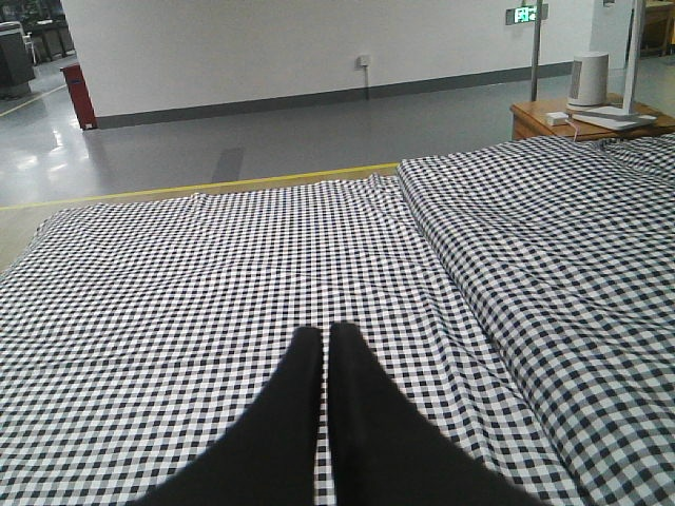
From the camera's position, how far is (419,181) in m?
1.285

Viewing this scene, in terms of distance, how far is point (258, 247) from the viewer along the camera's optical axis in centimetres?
118.6

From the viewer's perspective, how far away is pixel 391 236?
3.802 feet

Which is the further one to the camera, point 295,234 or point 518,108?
point 518,108

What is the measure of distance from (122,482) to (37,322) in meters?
0.485

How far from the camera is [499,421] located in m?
0.671

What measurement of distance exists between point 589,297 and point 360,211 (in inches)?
24.80

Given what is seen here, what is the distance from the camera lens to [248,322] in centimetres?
92.6

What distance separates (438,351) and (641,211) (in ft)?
1.575

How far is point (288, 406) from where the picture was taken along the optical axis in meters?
0.083

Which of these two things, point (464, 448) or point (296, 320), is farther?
point (296, 320)

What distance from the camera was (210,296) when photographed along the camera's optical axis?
1.020 m

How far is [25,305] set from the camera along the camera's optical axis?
107.5 centimetres

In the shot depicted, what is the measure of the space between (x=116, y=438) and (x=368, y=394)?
29.10 inches

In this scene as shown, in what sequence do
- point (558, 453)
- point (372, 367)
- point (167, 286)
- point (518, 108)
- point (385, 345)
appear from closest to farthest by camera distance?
point (372, 367)
point (558, 453)
point (385, 345)
point (167, 286)
point (518, 108)

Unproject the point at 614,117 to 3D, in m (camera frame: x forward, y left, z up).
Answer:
(1.720, -0.939, 0.370)

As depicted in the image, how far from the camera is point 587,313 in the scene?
0.725 metres

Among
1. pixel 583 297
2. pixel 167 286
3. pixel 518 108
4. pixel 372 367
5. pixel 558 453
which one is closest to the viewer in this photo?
pixel 372 367

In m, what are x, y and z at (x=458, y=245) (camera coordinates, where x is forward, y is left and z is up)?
(0.976, -0.247, -0.026)

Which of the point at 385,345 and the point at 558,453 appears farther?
the point at 385,345

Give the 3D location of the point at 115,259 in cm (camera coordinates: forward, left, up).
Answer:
(121.6, 48.5, -6.6)

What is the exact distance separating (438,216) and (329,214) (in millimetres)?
306

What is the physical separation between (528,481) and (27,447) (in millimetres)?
643
